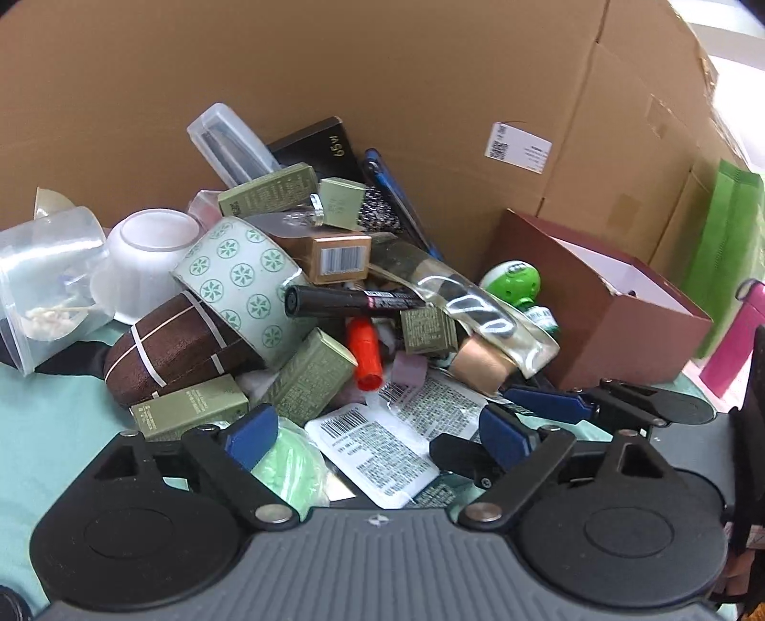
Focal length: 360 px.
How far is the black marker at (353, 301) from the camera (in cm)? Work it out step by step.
Physical span ≈ 7.1 cm
Edge pixels: (284, 301), (424, 301)
Apparent span = 424 - 284 = 140 px
Depth = focal length × physical span / apparent span = 360 × 7.1 / 140 = 18.3 cm
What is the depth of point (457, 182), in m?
0.318
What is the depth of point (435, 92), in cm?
26.0
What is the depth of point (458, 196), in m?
0.328
